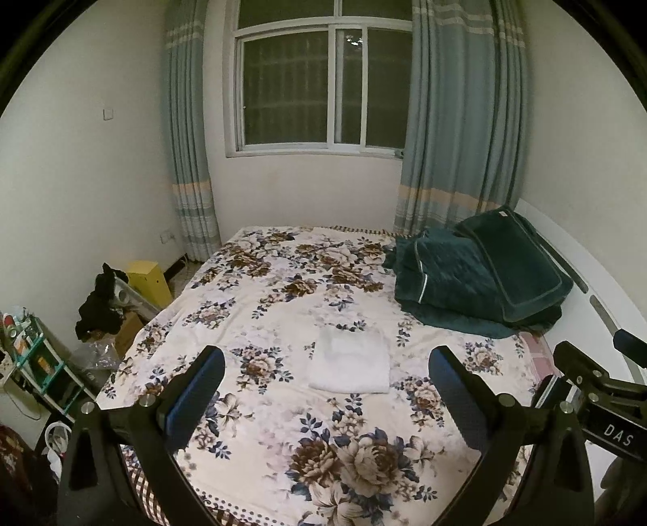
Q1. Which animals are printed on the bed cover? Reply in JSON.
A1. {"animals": null, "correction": "The bed cover is printed with flowers, not animals."}

Q2. How much distance lies between the floral bed cover @ (251, 409) and the dark green bedding @ (477, 279), point to point? Give it in cm.
A2. 98.3

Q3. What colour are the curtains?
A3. Mostly blue-grey

Q4. So how far away from us is the dark green bedding @ (477, 279) in this picture? Give it in cm.
A4. 90.4

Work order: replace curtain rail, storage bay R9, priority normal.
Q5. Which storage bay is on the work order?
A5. The work order lists storage bay R9.

Q6. How far into the scene is the spot at (447, 460), counting from the camera? Give it in cm.
A6. 49.9

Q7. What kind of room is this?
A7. It is a bedroom with a bed near a window.

